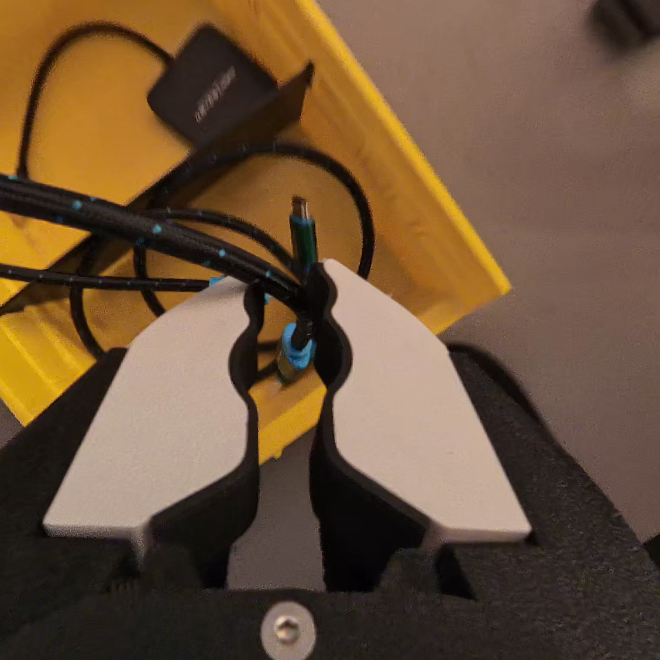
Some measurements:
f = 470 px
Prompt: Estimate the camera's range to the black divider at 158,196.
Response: Roughly 22.3 centimeters.

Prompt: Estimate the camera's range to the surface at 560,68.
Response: Roughly 29.9 centimeters.

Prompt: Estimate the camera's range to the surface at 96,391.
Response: Roughly 8.2 centimeters.

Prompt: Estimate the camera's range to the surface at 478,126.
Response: Roughly 30.1 centimeters.

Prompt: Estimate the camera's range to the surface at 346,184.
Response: Roughly 24.1 centimeters.

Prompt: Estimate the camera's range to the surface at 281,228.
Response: Roughly 29.8 centimeters.

